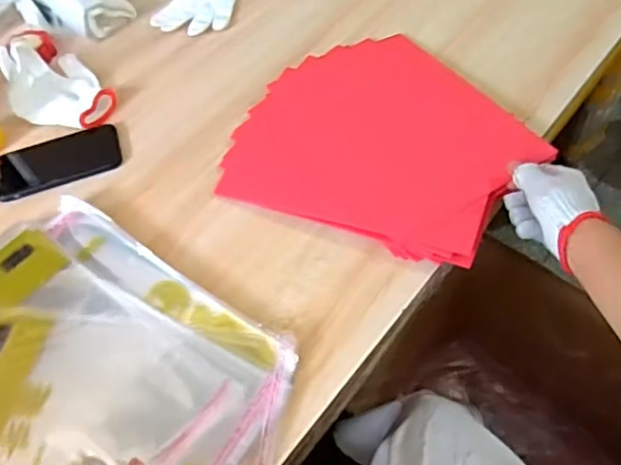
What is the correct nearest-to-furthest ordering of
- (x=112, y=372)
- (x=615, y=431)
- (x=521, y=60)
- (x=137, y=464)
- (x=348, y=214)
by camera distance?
(x=137, y=464), (x=112, y=372), (x=348, y=214), (x=521, y=60), (x=615, y=431)

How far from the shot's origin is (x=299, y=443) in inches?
20.55

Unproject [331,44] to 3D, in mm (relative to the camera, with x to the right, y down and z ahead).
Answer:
(29, -254, 797)

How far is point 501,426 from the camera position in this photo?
4.037 feet

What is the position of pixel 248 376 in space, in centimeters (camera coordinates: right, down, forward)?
(-5.6, 13.0, 54.3)

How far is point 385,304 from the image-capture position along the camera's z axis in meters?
0.583

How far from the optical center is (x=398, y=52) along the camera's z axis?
2.520ft

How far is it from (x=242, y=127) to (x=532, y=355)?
2.597 ft

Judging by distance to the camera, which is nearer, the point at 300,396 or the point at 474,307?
the point at 300,396

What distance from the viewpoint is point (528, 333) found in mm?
1160

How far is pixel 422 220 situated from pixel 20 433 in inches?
16.89

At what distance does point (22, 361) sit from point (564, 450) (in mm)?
1006

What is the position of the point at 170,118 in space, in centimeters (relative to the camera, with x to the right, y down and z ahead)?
(-17.7, -14.5, 75.7)

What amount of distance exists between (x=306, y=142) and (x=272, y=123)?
2.03 inches

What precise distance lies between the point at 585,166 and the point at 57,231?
4.731 feet

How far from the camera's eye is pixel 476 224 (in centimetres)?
60.4

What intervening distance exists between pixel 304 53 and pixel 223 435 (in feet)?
1.672

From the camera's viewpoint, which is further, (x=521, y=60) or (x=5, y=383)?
(x=521, y=60)

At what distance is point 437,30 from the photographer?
807mm

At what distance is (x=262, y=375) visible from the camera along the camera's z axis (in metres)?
0.541

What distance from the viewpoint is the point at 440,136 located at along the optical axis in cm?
68.5

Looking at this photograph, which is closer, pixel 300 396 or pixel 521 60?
pixel 300 396

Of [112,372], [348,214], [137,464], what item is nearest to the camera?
[137,464]
